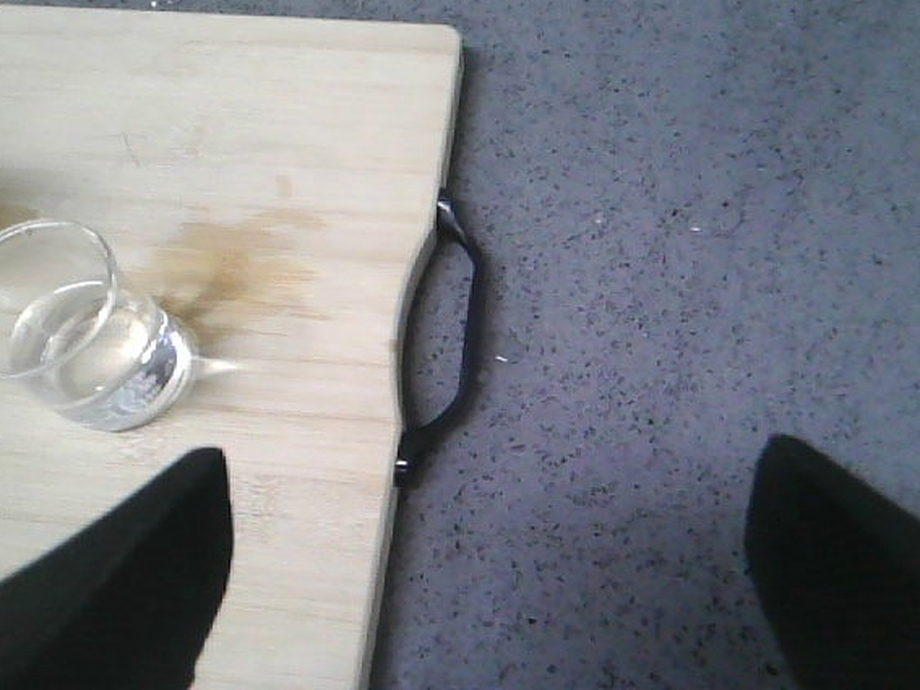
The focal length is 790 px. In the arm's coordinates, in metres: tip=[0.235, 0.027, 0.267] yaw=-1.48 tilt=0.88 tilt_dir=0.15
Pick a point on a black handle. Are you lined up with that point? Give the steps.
Black handle: at (421, 439)
Where the gripper would land if lowered straight down: (545, 627)
Error right in the image ≈ -0.038 m
Error up in the image ≈ 0.058 m
Image right, in the arm's axes = (cos(yaw), sin(yaw)) = (cos(-1.48), sin(-1.48)) = (0.091, -0.996)
Image up, in the arm's axes = (-sin(yaw), cos(yaw)) = (0.996, 0.091)
Move = error right × image right + error up × image up = -0.038 × (0.091, -0.996) + 0.058 × (0.996, 0.091) = (0.054, 0.043) m
Target = tip + move = (0.235, 0.027) + (0.054, 0.043) = (0.289, 0.070) m
Distance to move = √(0.054² + 0.043²) = 0.069 m
Lined up (within 0.02 m)? 0.069 ≥ 0.02, so no
